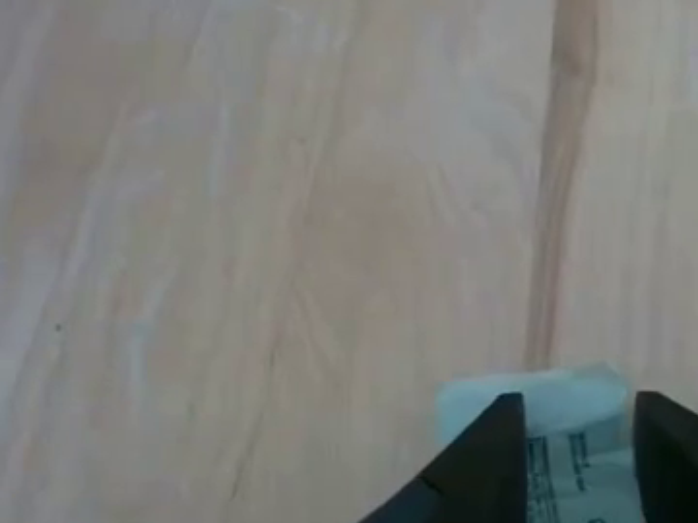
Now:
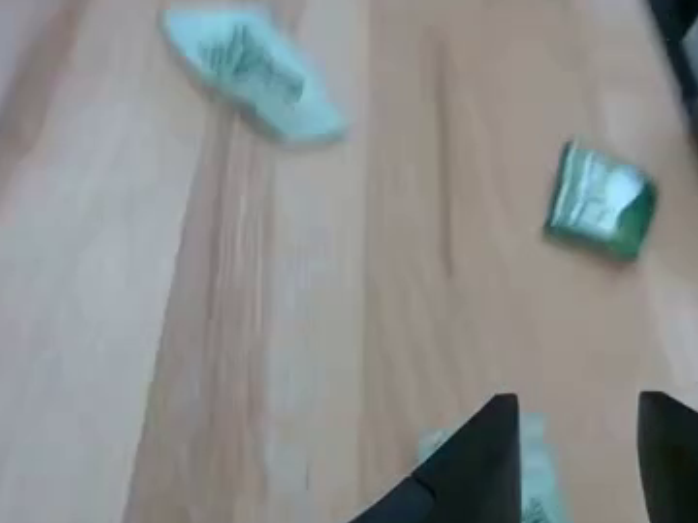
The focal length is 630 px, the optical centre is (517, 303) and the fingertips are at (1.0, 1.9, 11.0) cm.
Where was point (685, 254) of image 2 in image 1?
out of view
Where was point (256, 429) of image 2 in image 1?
out of view
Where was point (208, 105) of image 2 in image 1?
out of view
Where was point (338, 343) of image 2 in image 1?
out of view
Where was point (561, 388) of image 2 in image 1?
out of view
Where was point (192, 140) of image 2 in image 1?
out of view
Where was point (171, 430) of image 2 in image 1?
out of view
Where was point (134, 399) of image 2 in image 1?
out of view
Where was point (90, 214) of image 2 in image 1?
[665, 150]
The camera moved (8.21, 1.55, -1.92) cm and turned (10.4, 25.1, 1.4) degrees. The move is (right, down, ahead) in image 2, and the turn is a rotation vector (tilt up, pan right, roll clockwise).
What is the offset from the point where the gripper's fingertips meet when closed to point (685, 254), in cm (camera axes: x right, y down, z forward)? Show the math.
Same point in image 1: out of view, so can't triangulate
Depth by eye ~ 25.0 cm
Right of the camera = (x - centre x) * depth / focal length = (685 - 517) * 25.0 / 630 = 6.7 cm
Down from the camera = (y - centre y) * depth / focal length = (254 - 303) * 25.0 / 630 = -1.9 cm
Offset = (right, down, depth) - fingertips = (6.7, -1.9, 25.0) - (1.0, 1.9, 11.0) = (5.7, -3.8, 14.0) cm
If I closed now, would that point be between the fingertips? no
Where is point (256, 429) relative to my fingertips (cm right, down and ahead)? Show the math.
Same point in image 1: out of view, so can't triangulate
Depth by eye ~ 15.0 cm
Right of the camera = (x - centre x) * depth / focal length = (256 - 517) * 15.0 / 630 = -6.2 cm
Down from the camera = (y - centre y) * depth / focal length = (429 - 303) * 15.0 / 630 = 3.0 cm
Offset = (right, down, depth) - fingertips = (-6.2, 3.0, 15.0) - (1.0, 1.9, 11.0) = (-7.2, 1.1, 4.0) cm
If I closed now, would that point be between the fingertips? no
